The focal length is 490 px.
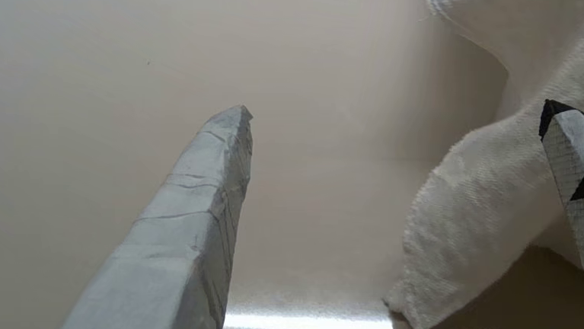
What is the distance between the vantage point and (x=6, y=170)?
9.20 inches

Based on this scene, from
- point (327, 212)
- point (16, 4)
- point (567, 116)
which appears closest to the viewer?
point (567, 116)

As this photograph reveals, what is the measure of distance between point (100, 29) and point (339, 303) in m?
0.20

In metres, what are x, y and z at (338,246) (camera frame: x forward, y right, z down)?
(0.195, 0.019, 0.033)

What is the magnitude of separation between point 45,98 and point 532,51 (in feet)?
0.74

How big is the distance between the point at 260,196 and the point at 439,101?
95 millimetres

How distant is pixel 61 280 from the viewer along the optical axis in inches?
7.97

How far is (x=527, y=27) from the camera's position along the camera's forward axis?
0.13m

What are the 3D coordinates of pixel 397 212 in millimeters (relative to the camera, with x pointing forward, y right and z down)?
(200, 45, 20)

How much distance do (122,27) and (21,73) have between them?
5.5cm

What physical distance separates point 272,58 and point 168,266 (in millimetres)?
190

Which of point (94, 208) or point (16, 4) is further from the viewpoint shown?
point (16, 4)

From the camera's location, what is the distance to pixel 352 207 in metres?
0.20

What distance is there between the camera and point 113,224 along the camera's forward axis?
213mm

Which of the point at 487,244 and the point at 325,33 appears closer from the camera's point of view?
the point at 487,244

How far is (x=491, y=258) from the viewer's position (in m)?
0.14

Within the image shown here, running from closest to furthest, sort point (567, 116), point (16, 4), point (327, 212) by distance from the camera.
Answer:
point (567, 116) < point (327, 212) < point (16, 4)

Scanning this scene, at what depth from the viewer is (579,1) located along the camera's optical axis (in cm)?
10.9

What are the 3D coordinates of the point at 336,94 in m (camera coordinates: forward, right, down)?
(0.236, 0.023, -0.034)

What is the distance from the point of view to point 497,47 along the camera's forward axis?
15.0 centimetres

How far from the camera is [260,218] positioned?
206mm

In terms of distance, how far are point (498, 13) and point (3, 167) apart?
0.22 m
